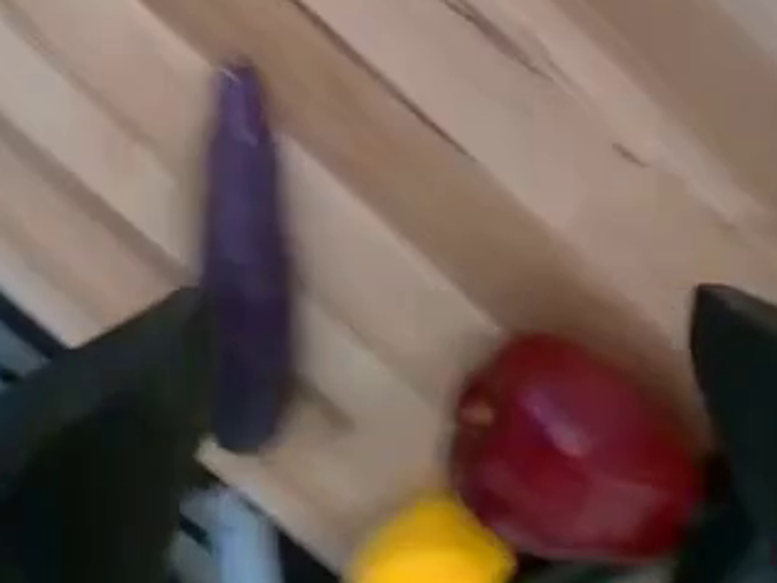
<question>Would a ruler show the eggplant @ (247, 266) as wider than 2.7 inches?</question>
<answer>nope</answer>
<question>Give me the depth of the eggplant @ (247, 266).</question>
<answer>Its depth is about 11 inches.</answer>
